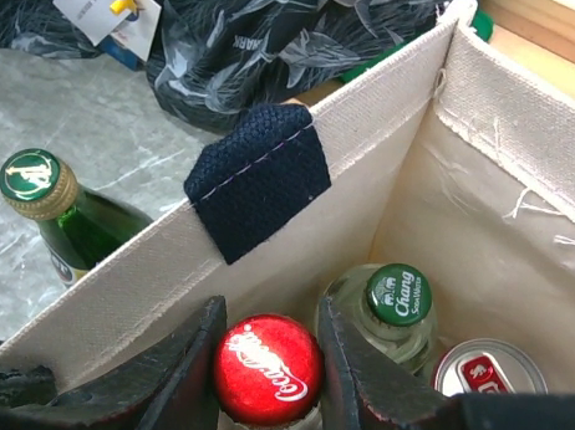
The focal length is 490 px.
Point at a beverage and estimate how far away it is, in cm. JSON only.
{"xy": [269, 358], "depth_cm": 11.4}
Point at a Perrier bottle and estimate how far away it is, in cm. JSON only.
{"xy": [84, 224], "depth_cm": 23.0}
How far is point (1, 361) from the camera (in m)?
0.107
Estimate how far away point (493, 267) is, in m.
0.209
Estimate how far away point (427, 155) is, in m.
0.179
